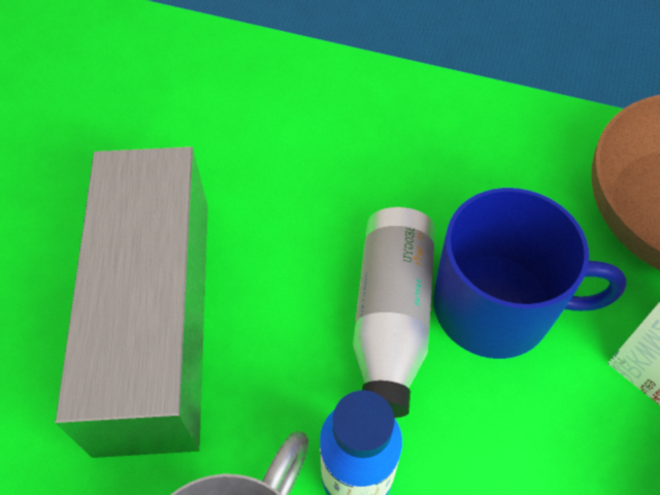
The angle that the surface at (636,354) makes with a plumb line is 0°.
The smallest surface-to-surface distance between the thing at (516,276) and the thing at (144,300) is 0.157 metres.
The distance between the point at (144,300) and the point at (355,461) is 0.158 metres.
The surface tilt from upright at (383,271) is 66°.
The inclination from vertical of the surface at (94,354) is 90°.
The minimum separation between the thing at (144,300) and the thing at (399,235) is 0.099 metres.
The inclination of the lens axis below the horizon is 59°.
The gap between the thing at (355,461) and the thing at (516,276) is 0.087 metres.
